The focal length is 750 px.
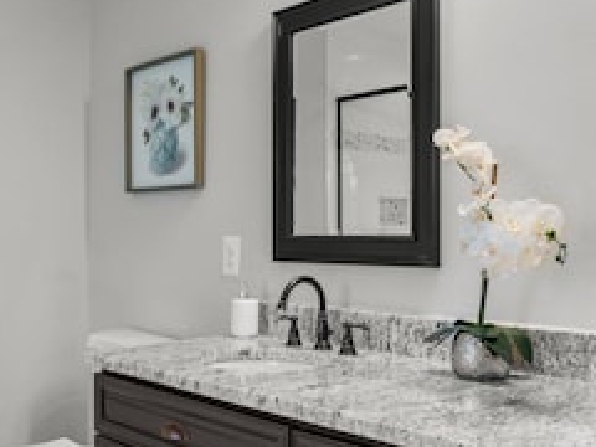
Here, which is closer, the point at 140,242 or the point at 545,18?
the point at 545,18

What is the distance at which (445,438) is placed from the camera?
1135 millimetres

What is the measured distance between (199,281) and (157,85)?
2.49ft

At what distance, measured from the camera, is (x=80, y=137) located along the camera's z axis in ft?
10.6

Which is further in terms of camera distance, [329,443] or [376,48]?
[376,48]

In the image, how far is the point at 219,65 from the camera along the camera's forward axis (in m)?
2.57

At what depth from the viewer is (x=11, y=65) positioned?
3044 millimetres

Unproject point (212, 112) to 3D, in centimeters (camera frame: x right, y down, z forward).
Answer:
(-29, -38, 259)

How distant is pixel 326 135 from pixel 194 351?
2.32ft

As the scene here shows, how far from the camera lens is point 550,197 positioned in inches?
64.2

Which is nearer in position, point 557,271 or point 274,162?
point 557,271

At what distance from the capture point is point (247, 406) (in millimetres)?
1504

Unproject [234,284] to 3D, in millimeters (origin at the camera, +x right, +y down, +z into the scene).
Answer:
(-203, 203, 2493)

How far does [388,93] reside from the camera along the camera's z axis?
78.3 inches

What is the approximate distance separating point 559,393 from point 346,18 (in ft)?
3.88

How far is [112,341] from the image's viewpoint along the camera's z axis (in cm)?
265

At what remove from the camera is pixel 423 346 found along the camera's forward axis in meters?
1.86

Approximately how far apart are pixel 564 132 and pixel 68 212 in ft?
7.28

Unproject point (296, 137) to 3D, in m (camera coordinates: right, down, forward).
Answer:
(0.00, -0.25, 2.24)

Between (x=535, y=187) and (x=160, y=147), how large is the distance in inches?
60.9

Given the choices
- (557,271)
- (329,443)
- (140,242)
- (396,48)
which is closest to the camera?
(329,443)

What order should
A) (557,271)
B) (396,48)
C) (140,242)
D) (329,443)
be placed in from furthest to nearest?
(140,242) → (396,48) → (557,271) → (329,443)

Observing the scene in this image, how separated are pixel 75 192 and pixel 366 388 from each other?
2.07m
